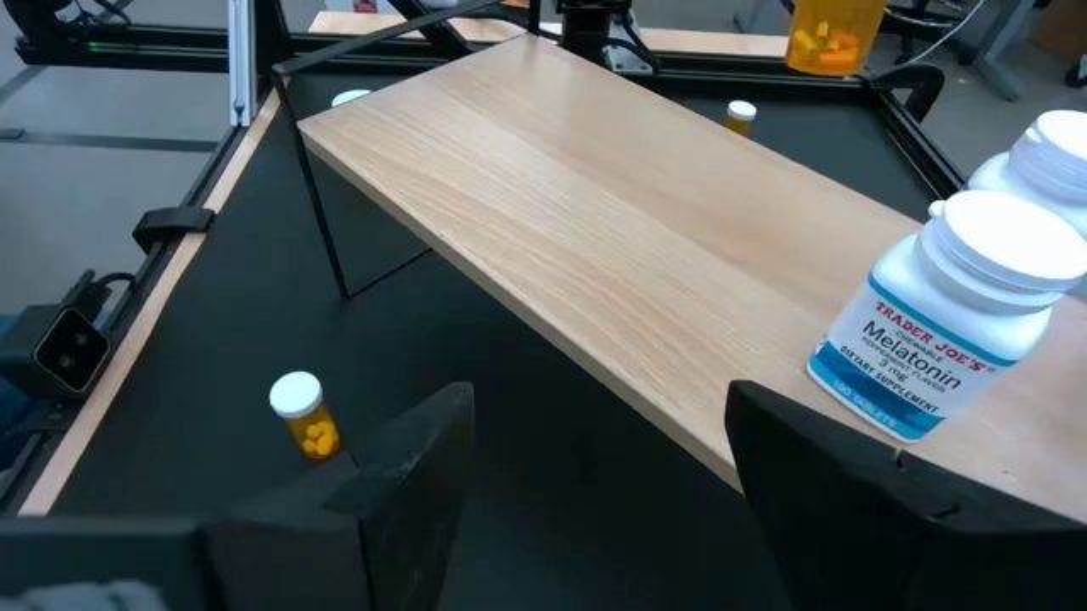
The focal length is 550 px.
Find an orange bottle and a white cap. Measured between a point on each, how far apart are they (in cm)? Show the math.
Orange bottle: pixel (836, 24), depth ≈ 27.4 cm
White cap: pixel (296, 389), depth ≈ 30.0 cm
Gap across the image ≈ 33.8 cm
Depth gap = 30.0 - 27.4 = 2.6 cm
Distance = √(gap across the image² + depth gap²) = √(33.8² + 2.6²) = 33.9 cm
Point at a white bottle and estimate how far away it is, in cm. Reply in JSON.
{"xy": [1040, 172], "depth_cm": 20.0}
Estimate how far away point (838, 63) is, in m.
0.28
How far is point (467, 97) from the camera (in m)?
0.35
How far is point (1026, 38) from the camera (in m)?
2.85
